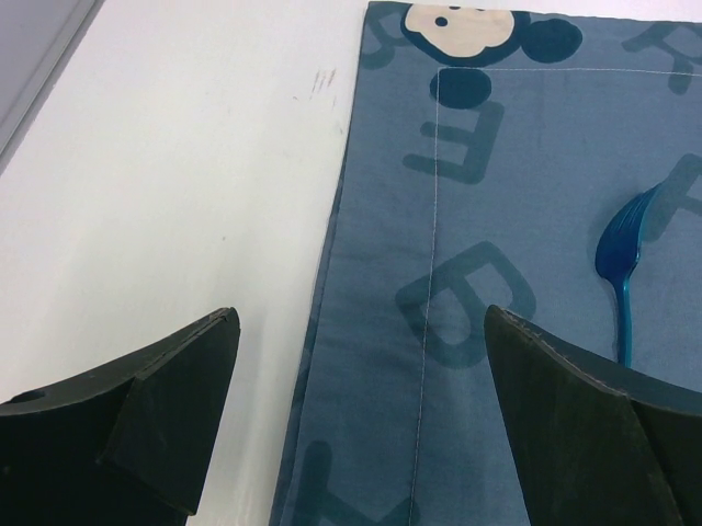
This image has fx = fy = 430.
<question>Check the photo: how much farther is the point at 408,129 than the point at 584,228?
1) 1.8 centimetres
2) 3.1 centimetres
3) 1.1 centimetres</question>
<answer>2) 3.1 centimetres</answer>
